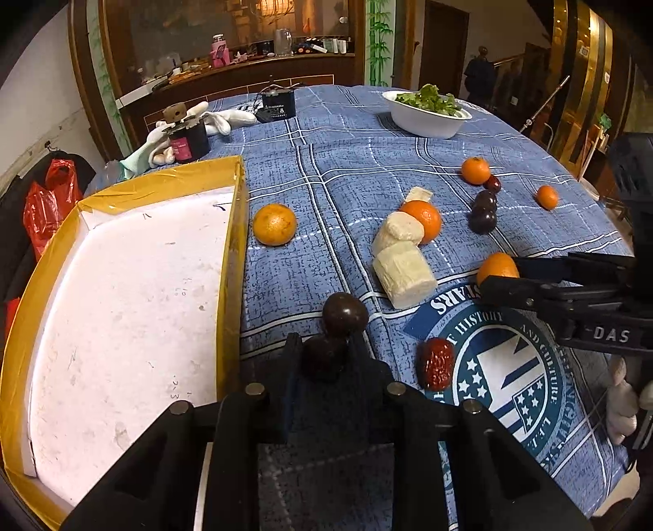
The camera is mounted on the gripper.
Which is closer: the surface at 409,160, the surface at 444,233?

The surface at 444,233.

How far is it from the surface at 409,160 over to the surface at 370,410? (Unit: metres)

0.28 m.

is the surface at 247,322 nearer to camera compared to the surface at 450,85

Yes.

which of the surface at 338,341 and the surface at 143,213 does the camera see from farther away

The surface at 143,213.

